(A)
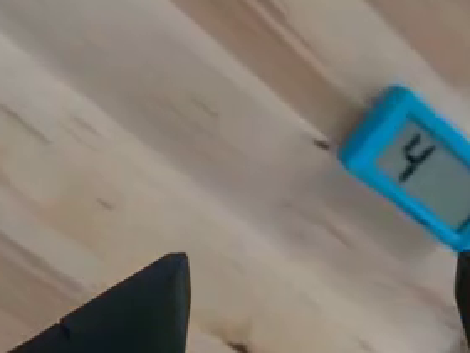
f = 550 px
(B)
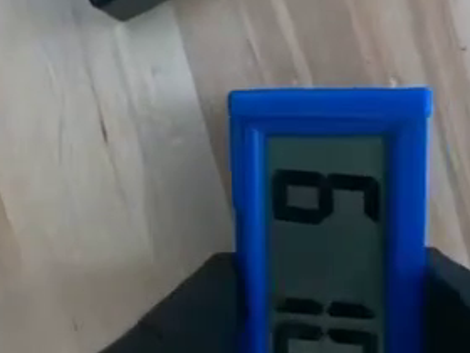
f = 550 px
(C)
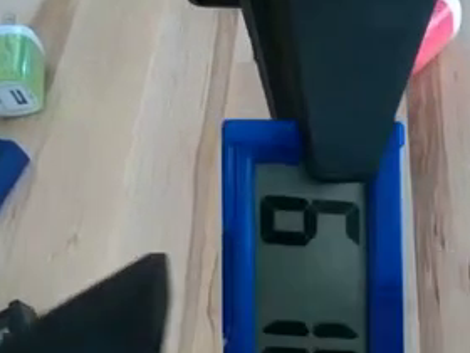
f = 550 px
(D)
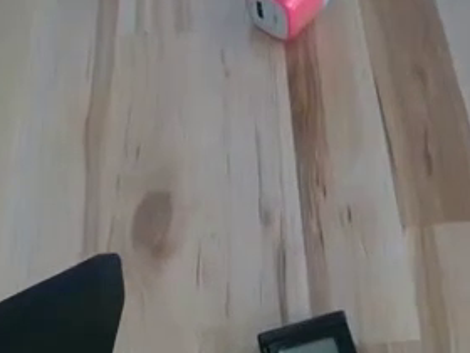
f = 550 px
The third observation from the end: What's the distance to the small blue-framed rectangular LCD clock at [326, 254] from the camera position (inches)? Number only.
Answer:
3.6
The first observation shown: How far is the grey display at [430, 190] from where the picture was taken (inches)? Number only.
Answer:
7.6
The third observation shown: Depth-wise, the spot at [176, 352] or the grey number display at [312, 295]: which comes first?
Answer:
grey number display at [312, 295]
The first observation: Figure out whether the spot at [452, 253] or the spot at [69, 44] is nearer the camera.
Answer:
spot at [69, 44]
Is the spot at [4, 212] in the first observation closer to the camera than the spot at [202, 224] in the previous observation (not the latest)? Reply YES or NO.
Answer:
YES
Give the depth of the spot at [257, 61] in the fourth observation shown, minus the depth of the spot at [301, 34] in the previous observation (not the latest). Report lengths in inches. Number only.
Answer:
7.6
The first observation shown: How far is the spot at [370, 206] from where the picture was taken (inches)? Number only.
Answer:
8.0
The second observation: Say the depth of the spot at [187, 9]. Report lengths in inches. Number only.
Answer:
3.9
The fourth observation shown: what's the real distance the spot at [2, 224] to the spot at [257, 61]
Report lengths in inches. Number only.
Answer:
5.6
